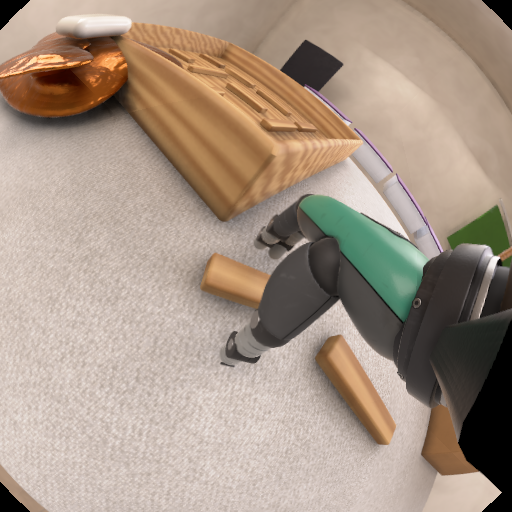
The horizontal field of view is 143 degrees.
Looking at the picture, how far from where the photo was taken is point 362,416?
0.745 ft

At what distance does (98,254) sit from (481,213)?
10.257 ft

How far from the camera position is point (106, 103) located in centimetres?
25.1

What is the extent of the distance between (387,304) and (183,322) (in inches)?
7.21

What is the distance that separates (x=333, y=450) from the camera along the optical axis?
7.53 inches

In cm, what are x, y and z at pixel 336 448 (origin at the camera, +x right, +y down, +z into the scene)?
(12.1, 28.9, 19.5)

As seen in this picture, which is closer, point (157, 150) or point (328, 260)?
point (328, 260)

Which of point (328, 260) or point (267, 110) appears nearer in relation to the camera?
point (328, 260)

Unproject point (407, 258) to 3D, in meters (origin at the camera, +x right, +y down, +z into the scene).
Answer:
(0.058, 0.001, 0.064)

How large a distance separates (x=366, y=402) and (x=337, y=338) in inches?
4.98

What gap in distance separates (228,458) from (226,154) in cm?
33.1

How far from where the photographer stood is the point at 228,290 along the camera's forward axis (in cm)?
20.7

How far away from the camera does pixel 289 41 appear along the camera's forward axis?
1.577m

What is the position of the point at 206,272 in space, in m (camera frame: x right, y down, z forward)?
(-0.052, 0.017, 0.212)

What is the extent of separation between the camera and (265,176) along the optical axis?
219 mm

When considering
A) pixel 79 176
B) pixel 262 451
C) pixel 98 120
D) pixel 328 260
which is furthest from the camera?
pixel 98 120

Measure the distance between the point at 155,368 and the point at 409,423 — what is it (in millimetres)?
619

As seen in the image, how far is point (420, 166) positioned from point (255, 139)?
100.16 inches

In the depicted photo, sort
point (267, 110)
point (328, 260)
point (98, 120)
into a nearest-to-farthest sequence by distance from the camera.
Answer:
point (328, 260) → point (98, 120) → point (267, 110)

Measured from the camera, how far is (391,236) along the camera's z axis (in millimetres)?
77

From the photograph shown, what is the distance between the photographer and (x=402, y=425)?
28.5 centimetres

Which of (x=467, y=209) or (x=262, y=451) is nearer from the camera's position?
(x=262, y=451)

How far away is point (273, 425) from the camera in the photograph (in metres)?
0.180
